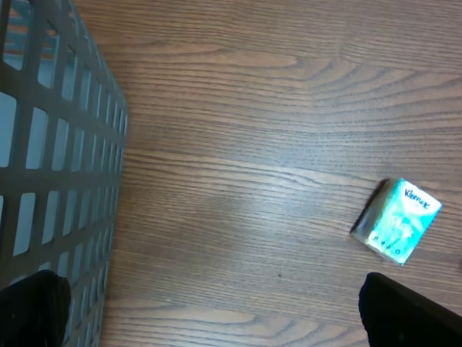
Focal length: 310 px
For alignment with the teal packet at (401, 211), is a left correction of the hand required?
Nope.

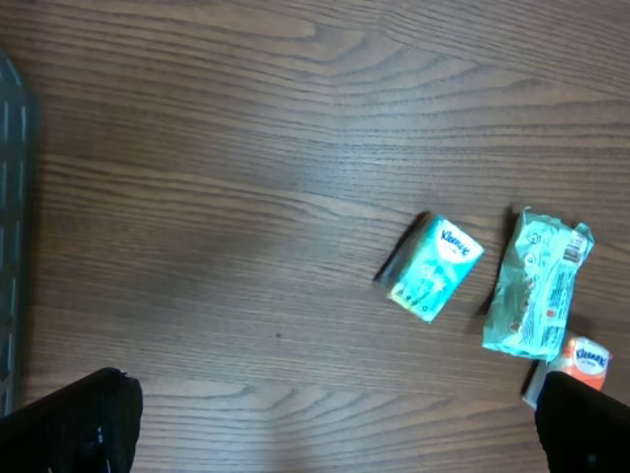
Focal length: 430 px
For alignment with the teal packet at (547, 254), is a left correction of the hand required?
Nope.

